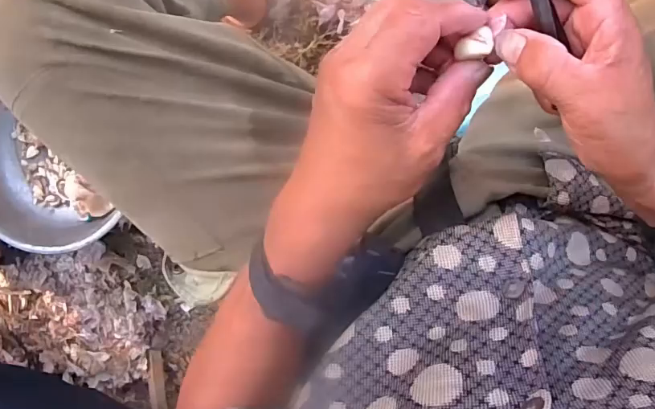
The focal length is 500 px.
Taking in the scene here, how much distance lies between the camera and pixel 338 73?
0.790ft

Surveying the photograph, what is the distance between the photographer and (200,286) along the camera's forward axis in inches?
15.46

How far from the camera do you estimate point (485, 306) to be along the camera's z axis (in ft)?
0.858

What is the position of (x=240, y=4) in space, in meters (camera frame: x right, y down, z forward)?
(-0.123, -0.283, 0.654)

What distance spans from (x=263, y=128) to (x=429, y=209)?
0.135m

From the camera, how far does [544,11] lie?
229 mm

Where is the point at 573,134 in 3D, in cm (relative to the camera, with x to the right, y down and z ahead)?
(12.7, -3.4, 23.1)

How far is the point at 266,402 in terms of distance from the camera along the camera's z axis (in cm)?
32.2

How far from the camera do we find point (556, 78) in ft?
0.713

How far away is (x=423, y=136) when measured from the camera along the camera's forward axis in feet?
0.817

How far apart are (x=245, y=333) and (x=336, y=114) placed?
160mm

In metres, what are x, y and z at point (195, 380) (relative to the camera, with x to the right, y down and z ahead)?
(-0.096, 0.132, 0.343)

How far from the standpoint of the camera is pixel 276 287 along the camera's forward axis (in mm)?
295

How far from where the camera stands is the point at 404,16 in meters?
0.228
